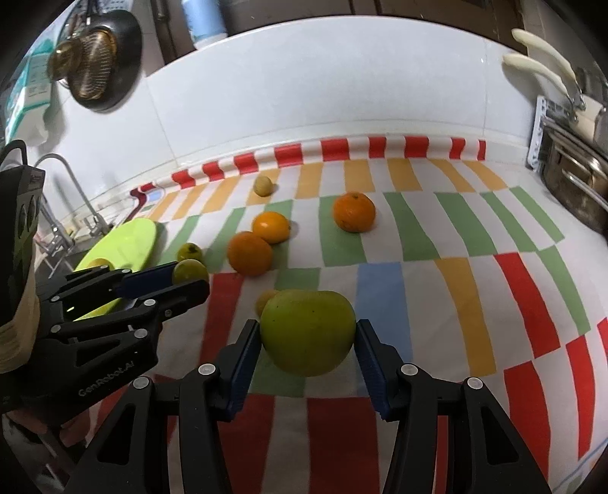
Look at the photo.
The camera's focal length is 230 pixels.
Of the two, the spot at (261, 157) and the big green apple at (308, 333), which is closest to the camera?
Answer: The big green apple at (308, 333) is closer.
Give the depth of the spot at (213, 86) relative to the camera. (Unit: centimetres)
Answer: Maybe 27.8 cm.
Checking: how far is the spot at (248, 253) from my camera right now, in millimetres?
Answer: It's about 190 mm away.
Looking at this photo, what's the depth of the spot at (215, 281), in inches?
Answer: 8.4 in or so.
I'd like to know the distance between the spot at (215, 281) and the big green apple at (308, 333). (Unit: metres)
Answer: Roughly 0.146 m in a straight line.
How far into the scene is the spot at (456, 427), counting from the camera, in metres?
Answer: Its depth is about 0.052 m.
